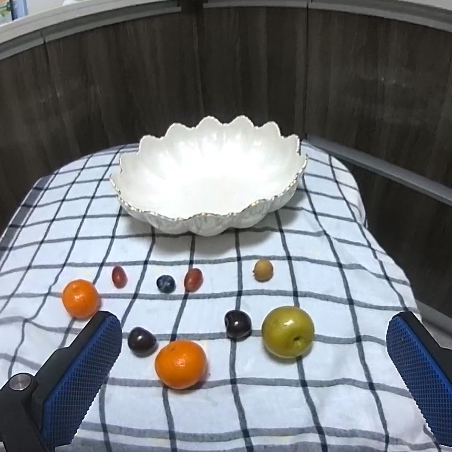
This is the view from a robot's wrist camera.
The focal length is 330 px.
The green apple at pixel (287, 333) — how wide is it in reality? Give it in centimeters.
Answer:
That'd be about 4.7 centimeters.
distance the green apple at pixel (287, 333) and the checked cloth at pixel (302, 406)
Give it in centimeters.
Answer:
Around 6.7 centimeters.
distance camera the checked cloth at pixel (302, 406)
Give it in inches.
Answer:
Approximately 9.5 inches.
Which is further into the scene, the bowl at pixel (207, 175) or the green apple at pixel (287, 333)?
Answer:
The farther one is the bowl.
